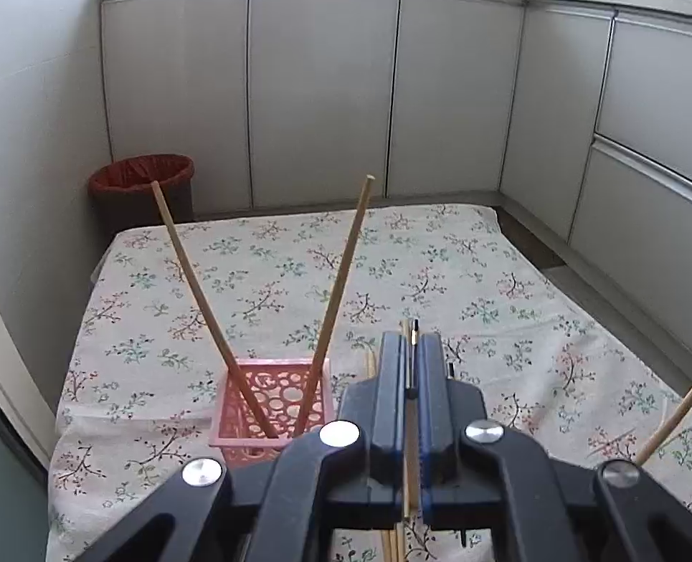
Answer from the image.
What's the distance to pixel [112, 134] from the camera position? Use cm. 102.3 cm
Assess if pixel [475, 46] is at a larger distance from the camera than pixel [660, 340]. yep
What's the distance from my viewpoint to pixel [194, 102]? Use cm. 103.3 cm
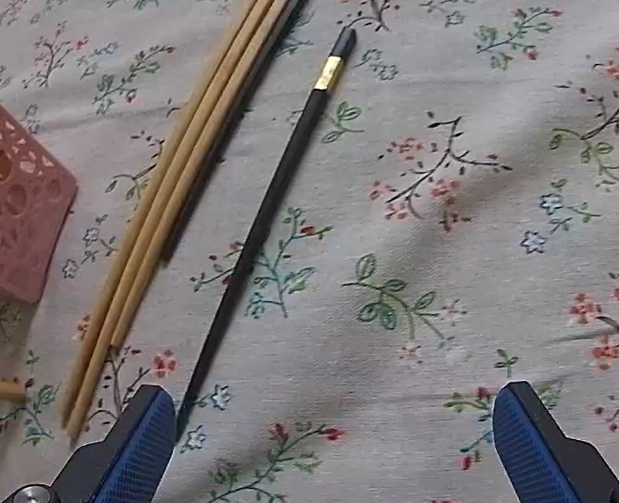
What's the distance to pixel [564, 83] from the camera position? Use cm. 20.0 cm
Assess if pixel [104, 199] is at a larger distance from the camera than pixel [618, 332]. yep
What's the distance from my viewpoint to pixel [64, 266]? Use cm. 22.9 cm
